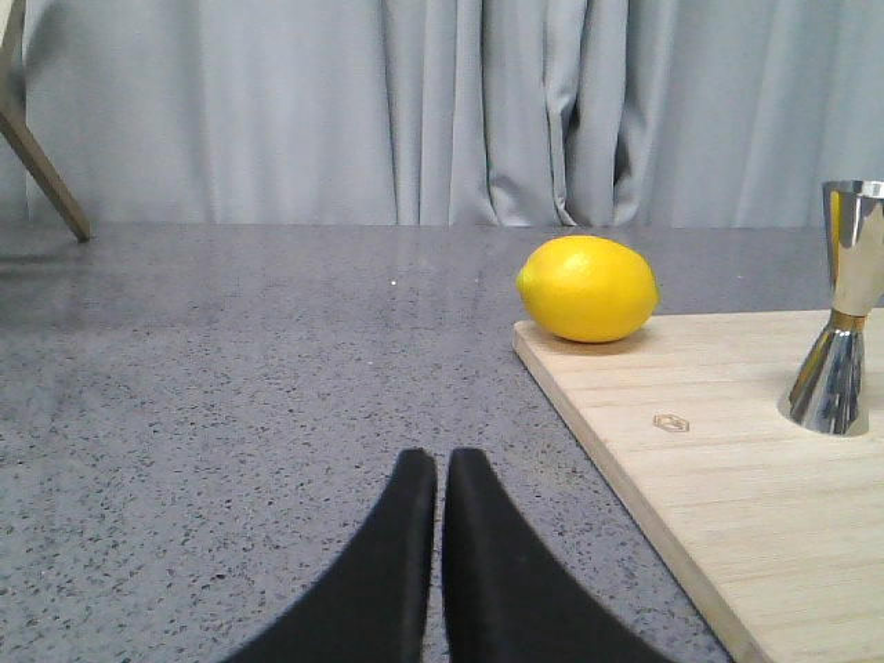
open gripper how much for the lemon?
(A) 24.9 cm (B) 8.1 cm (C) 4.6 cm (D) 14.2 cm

B

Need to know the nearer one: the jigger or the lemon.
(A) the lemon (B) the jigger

B

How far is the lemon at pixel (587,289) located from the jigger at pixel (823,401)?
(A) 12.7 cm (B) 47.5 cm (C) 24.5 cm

A

